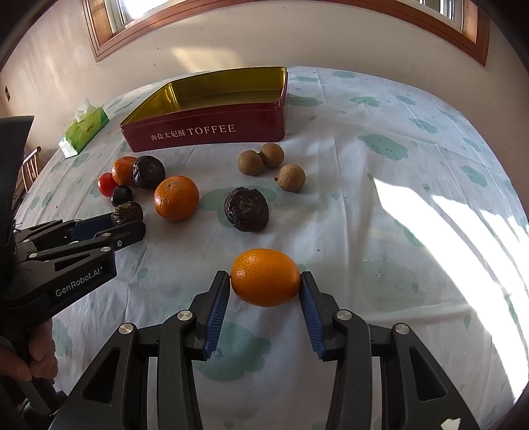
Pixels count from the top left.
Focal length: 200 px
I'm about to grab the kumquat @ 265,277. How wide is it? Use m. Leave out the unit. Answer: 0.038
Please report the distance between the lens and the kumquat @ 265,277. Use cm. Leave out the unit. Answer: 10.1
